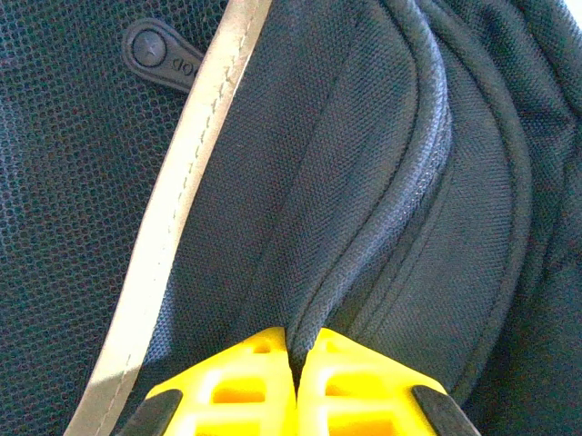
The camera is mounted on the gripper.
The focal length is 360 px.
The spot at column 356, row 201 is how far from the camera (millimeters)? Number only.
78

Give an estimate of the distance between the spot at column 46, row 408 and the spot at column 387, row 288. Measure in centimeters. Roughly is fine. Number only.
10

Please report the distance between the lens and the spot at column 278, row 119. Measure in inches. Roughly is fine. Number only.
4

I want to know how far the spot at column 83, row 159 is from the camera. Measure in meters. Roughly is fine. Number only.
0.10

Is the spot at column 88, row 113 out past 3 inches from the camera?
Yes

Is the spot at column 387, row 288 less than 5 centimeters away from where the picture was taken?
No

